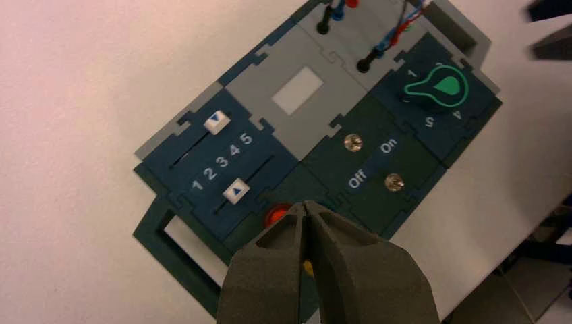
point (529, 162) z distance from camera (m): 0.358
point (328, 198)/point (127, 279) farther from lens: point (127, 279)
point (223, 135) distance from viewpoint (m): 0.266
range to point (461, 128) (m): 0.292
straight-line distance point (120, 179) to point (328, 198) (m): 0.236
